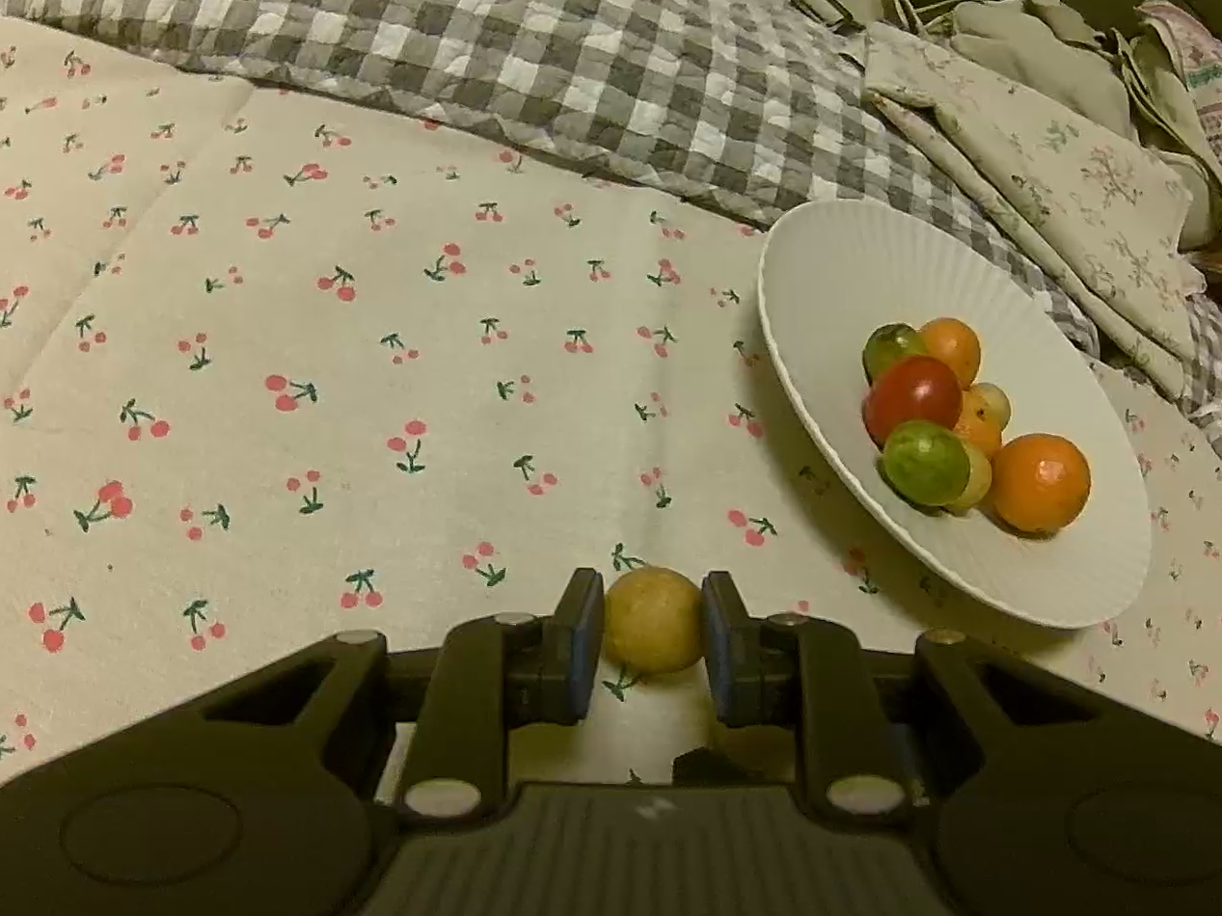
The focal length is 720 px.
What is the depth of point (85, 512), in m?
0.15
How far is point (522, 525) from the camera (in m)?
0.20
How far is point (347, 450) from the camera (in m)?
0.19
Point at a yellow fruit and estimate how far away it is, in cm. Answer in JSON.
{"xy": [1040, 490], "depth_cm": 24.2}
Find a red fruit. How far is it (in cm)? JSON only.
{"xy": [916, 390], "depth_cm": 24.7}
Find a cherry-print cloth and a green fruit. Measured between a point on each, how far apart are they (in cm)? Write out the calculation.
Cherry-print cloth: pixel (247, 372), depth ≈ 19.2 cm
Green fruit: pixel (928, 468), depth ≈ 22.4 cm
Difference in the image plane ≈ 21.5 cm
Depth difference = 22.4 - 19.2 = 3.2 cm
Distance = √(difference in the image plane² + depth difference²) = √(21.5² + 3.2²) = 21.7 cm
